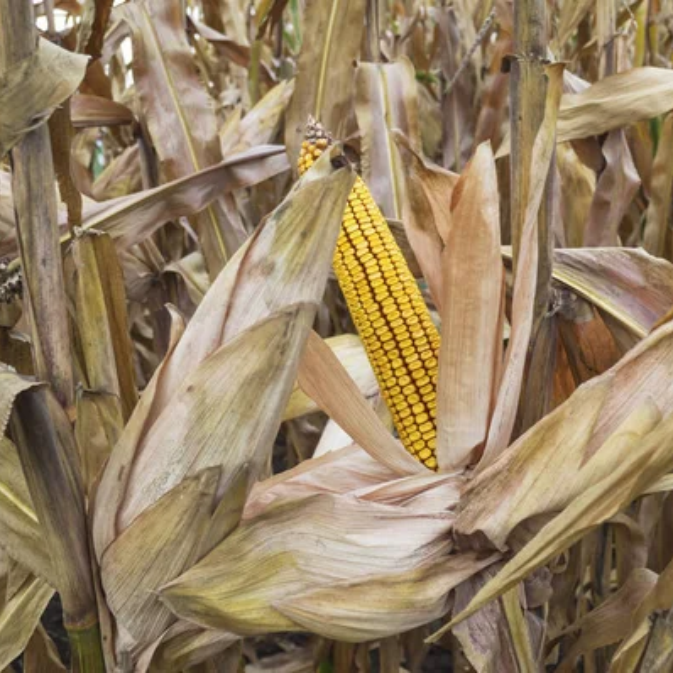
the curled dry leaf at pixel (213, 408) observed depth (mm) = 720
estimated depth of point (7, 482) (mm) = 832
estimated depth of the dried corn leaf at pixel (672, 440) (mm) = 659
